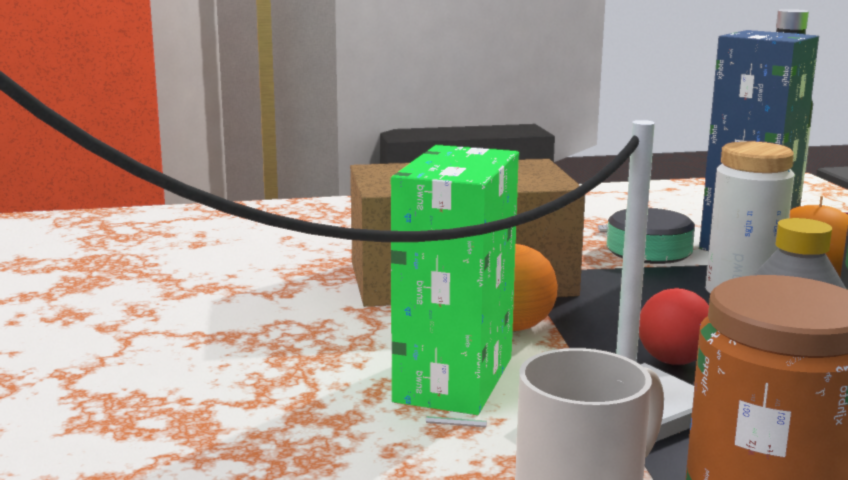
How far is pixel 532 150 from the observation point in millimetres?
4078

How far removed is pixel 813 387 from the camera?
48.7cm

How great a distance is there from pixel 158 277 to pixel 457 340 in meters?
0.381

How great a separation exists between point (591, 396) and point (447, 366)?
134mm

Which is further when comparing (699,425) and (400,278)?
(400,278)

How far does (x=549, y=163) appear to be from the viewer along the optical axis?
3.178 ft

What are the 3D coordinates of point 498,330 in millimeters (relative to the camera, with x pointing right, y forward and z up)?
(53, 726, -64)

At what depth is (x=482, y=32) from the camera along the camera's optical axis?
4605 mm

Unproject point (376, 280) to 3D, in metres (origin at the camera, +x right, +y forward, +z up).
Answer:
(-0.040, 0.874, -0.034)

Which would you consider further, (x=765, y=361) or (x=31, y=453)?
(x=31, y=453)

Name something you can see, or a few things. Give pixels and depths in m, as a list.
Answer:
- ball (672,325): 0.742 m

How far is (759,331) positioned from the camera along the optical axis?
49.2 centimetres

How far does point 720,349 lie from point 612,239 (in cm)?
50.9

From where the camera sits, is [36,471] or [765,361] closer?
[765,361]

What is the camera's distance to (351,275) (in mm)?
958

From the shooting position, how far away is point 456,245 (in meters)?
0.661

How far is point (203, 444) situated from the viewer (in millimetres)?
654

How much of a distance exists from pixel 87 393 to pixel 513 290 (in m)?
0.314
